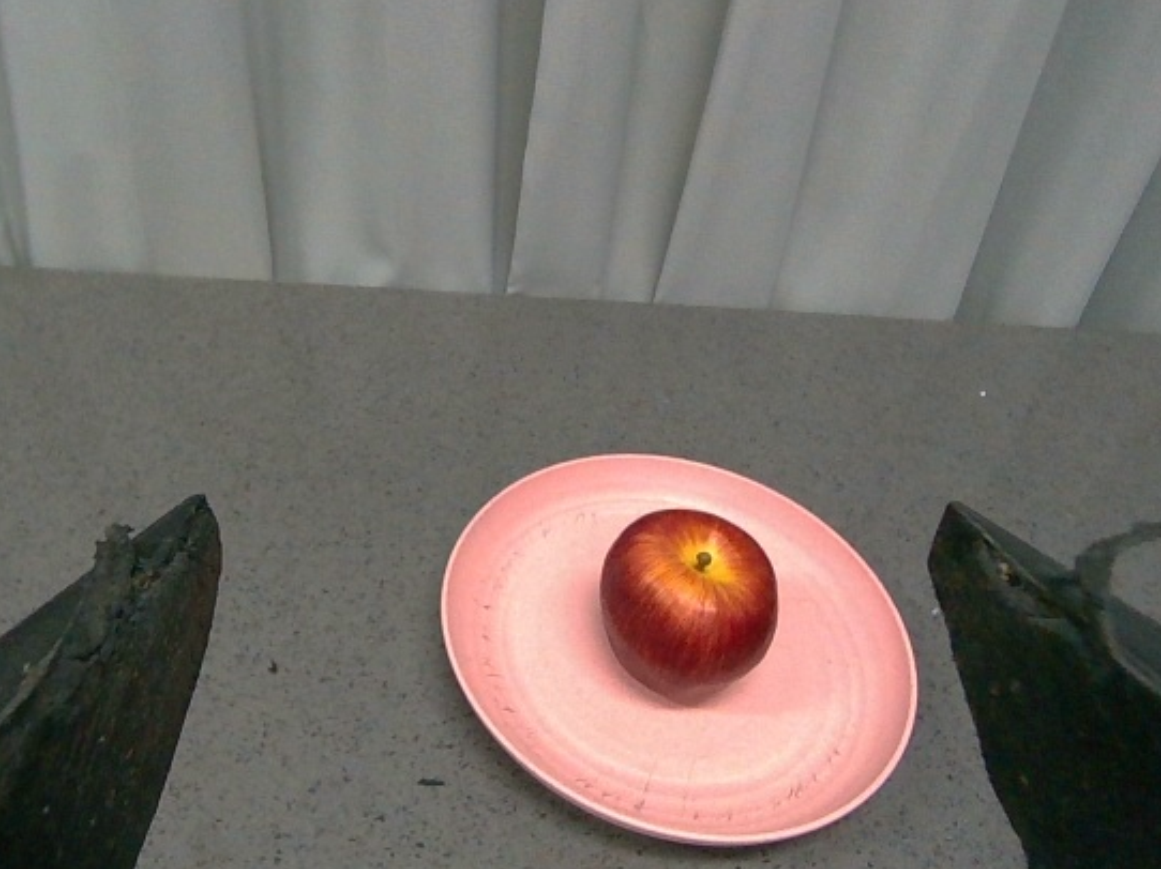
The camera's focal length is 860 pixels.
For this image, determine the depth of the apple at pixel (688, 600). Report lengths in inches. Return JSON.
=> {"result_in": 14.4}
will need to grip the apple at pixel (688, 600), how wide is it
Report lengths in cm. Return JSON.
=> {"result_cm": 7.8}
